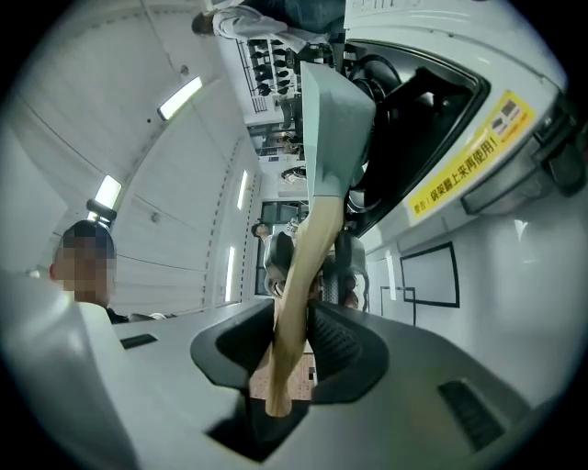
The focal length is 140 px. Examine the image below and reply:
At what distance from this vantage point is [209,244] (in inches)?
103.11

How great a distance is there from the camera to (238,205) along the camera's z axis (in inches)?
132.86

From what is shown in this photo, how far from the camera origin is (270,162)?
528.3cm

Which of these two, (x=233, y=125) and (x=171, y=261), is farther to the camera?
(x=233, y=125)

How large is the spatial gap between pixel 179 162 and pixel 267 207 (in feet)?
10.913

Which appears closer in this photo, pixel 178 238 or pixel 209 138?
pixel 178 238

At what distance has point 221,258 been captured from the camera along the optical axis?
2.844 m

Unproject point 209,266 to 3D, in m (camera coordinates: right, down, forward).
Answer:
(-1.710, 0.740, 2.534)

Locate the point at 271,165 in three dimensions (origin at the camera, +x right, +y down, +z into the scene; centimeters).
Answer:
(-88.0, -262.9, 522.8)

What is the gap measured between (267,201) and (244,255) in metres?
2.086

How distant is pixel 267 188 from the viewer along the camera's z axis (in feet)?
16.168

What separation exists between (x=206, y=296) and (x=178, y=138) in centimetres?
291.1

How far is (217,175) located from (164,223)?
5.716 feet

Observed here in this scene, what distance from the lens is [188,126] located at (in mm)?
1750

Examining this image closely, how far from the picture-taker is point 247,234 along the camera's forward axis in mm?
4352

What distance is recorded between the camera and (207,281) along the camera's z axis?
242.7 cm

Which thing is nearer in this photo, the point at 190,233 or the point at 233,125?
the point at 190,233
